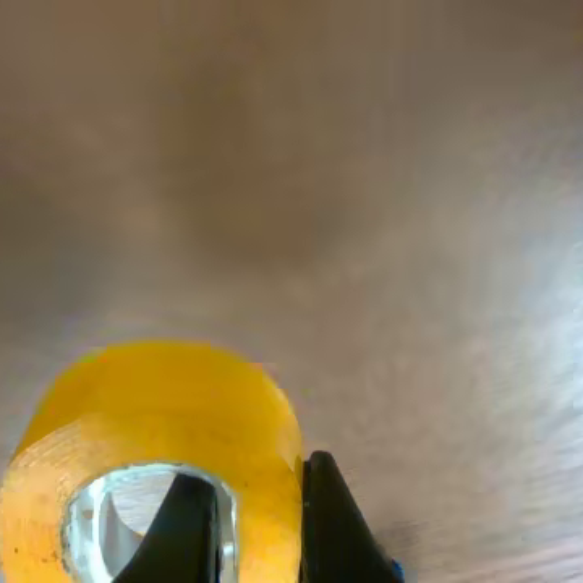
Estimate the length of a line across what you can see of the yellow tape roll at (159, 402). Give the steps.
Physical size ≈ 4.5 cm
Edges: (12, 462), (300, 462)
Apparent size = 300 − 12 = 288 px
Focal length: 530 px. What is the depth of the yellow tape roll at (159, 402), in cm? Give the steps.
Distance from the camera = focal length × physical size ÷ apparent size = 530 × 4.5 ÷ 288 = 8.3 cm
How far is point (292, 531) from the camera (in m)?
0.065
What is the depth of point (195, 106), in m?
0.116
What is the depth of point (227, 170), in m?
0.122
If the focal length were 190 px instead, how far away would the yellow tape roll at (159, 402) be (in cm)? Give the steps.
Distance from the camera = focal length × physical size ÷ apparent size = 190 × 4.5 ÷ 288 = 3.0 cm
